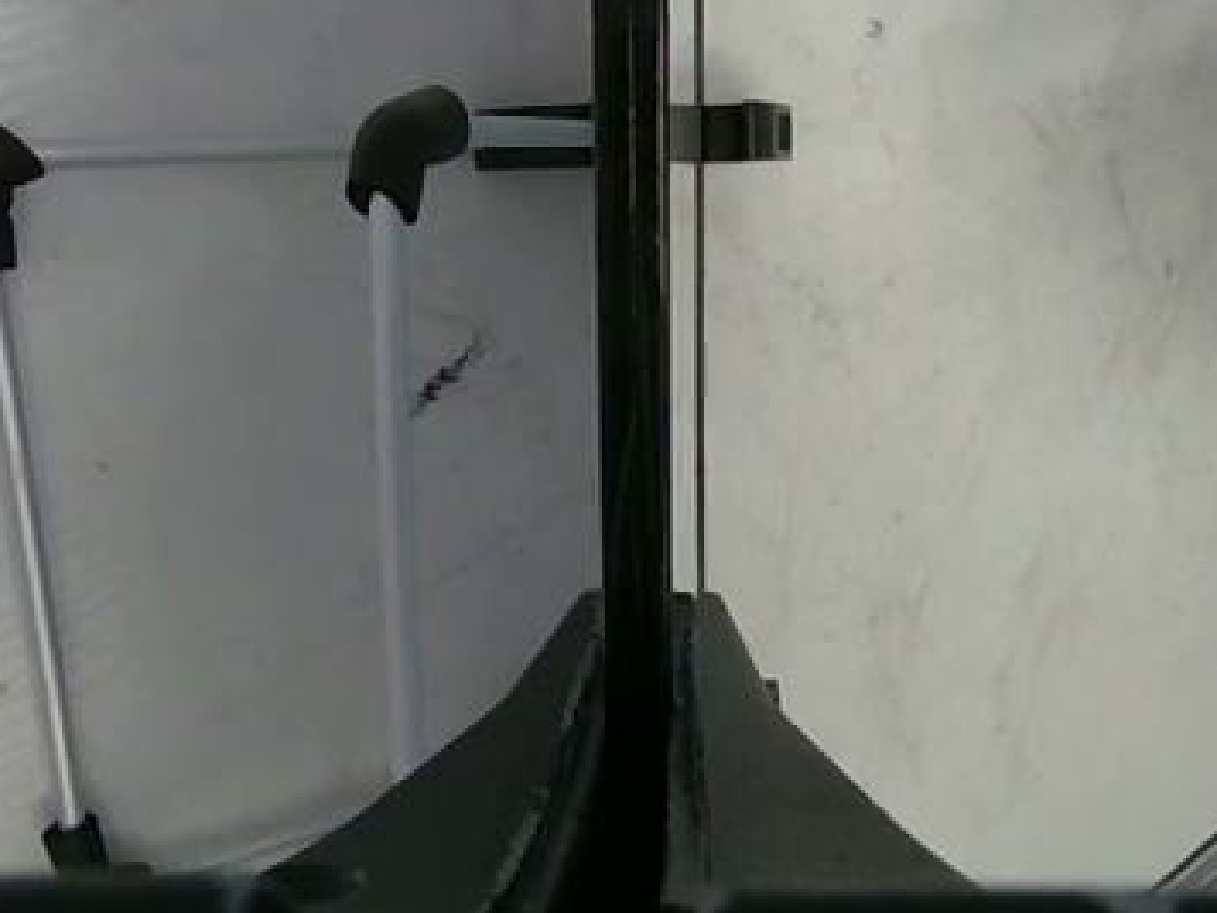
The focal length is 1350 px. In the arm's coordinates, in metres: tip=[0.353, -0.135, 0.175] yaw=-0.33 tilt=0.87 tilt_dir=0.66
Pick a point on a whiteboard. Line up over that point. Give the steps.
Whiteboard: at (1160, 364)
Spot straight below the gripper: (272, 418)
Gap right in the picture: about 0.284 m
Gap up in the picture: about -0.004 m
Picture right, in the arm's axes = (cos(yaw), sin(yaw)) = (cos(-0.33), sin(-0.33)) = (0.946, -0.324)
Picture up, in the arm's axes = (-sin(yaw), cos(yaw)) = (0.324, 0.946)
Move = gap right * picture right + gap up * picture up = 0.284 * (0.946, -0.324) + (-0.004) * (0.324, 0.946) = (0.267, -0.096) m
New position = tip + move = (0.353, -0.135) + (0.267, -0.096) = (0.620, -0.231) m
Distance to move = sqrt(0.267^2 + (-0.096)^2) = 0.284 m
Lined up already (within 0.02 m)? 0.284 >= 0.02, so no
